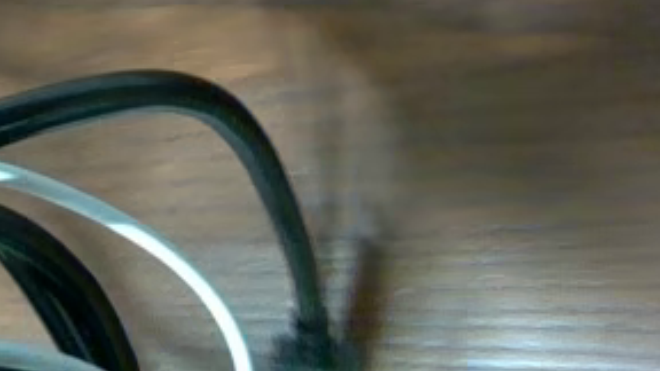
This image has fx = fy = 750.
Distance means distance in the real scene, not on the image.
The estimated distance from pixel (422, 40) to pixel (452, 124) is 0.7 inches.
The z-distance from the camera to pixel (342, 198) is 6.1 inches.
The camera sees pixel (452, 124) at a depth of 5.9 inches.
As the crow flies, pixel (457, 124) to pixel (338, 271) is 1.4 inches.
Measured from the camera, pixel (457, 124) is 5.9 inches away.
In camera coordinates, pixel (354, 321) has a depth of 6.1 inches.
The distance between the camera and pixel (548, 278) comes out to 5.7 inches.
